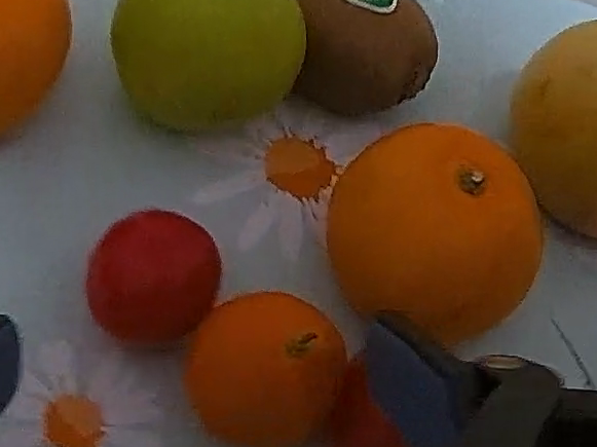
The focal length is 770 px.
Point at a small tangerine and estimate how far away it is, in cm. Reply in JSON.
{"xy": [265, 370], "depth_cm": 15.9}
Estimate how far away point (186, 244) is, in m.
0.177
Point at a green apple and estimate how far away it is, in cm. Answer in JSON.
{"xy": [209, 36], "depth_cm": 19.6}
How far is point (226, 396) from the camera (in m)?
0.160
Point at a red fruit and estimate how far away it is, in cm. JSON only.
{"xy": [152, 275], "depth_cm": 17.2}
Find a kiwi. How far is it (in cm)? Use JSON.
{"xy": [361, 34], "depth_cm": 22.2}
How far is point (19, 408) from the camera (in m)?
0.171
